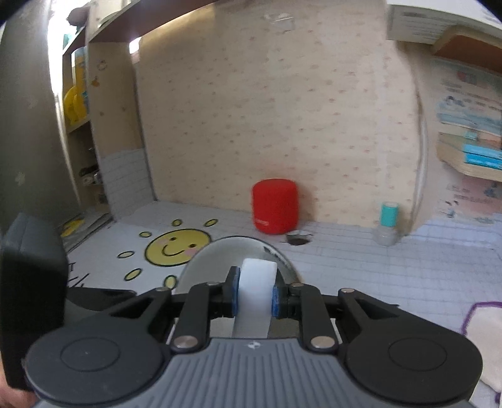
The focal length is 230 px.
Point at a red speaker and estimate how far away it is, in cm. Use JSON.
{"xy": [274, 196], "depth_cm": 37.7}
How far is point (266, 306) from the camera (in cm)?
10.2
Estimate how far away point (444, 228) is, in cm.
29.6
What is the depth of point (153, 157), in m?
0.557
